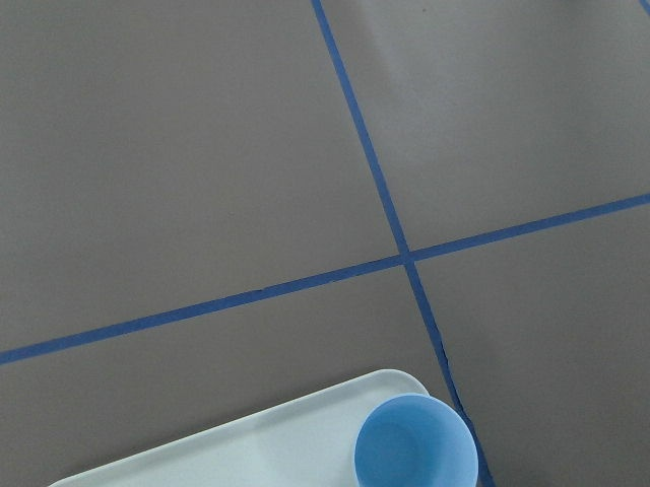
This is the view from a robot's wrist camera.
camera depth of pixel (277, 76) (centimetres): 49.8
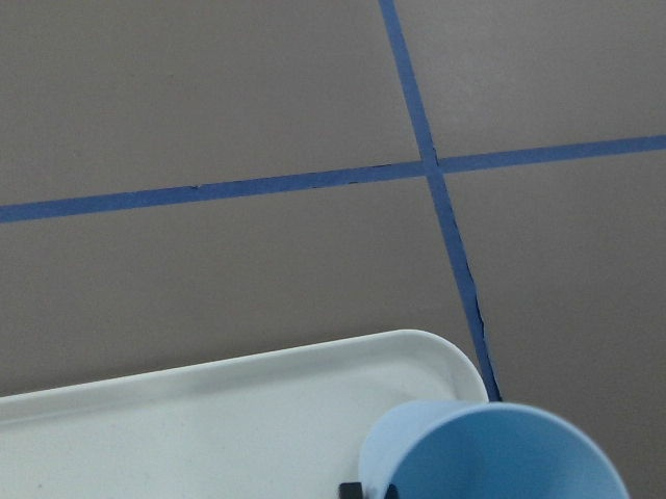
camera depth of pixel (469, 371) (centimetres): 23.2
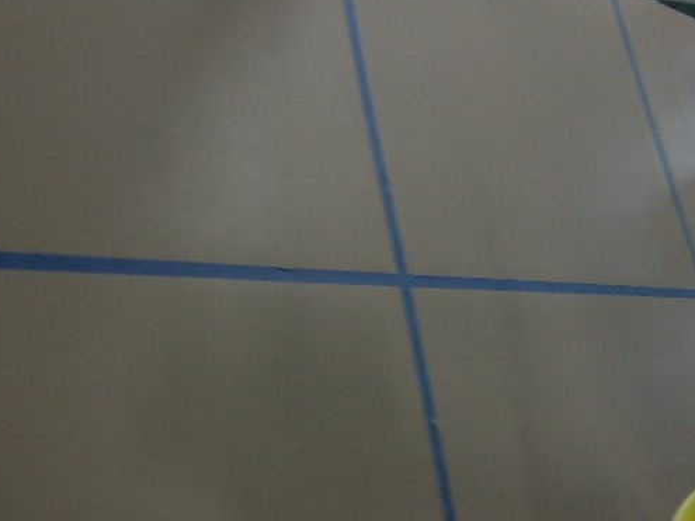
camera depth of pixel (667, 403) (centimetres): 48.1
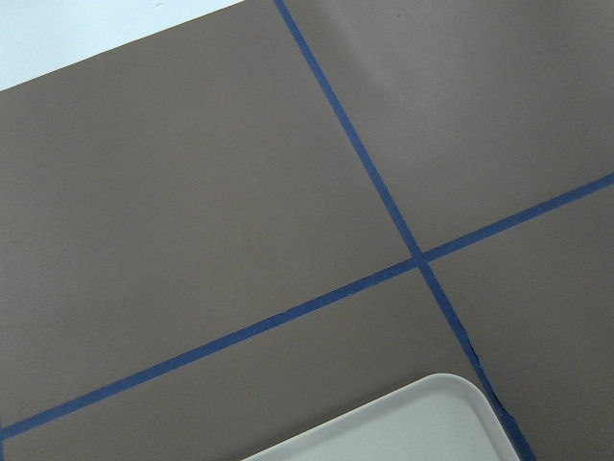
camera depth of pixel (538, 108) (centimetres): 46.0
